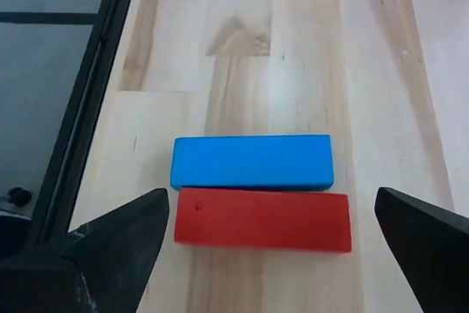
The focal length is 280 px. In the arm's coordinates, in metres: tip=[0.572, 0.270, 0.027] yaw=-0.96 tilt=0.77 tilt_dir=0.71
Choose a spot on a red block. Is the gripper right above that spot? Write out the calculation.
Red block: at (241, 218)
Spot straight below the gripper: (280, 211)
Error right in the image ~ -0.017 m
Error up in the image ~ -0.003 m
Image right, in the arm's axes = (cos(yaw), sin(yaw)) = (cos(-0.96), sin(-0.96)) = (0.574, -0.819)
Image up, in the arm's axes = (-sin(yaw), cos(yaw)) = (0.819, 0.574)
Move = error right * image right + error up * image up = -0.017 * (0.574, -0.819) + (-0.003) * (0.819, 0.574) = (-0.012, 0.012) m
Target = tip + move = (0.572, 0.270) + (-0.012, 0.012) = (0.560, 0.282) m
Distance to move = sqrt((-0.012)**2 + 0.012**2) = 0.017 m
Lined up (within 0.02 m)? 0.017 < 0.02, so yes
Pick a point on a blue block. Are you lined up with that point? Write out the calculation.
Blue block: at (283, 162)
Spot straight below the gripper: (280, 211)
Error right in the image ~ 0.002 m
Error up in the image ~ 0.023 m
Image right, in the arm's axes = (cos(yaw), sin(yaw)) = (cos(-0.96), sin(-0.96)) = (0.574, -0.819)
Image up, in the arm's axes = (-sin(yaw), cos(yaw)) = (0.819, 0.574)
Move = error right * image right + error up * image up = 0.002 * (0.574, -0.819) + 0.023 * (0.819, 0.574) = (0.020, 0.012) m
Target = tip + move = (0.572, 0.270) + (0.020, 0.012) = (0.592, 0.282) m
Distance to move = sqrt(0.020**2 + 0.012**2) = 0.023 m
Lined up (within 0.02 m)? 0.023 >= 0.02, so no
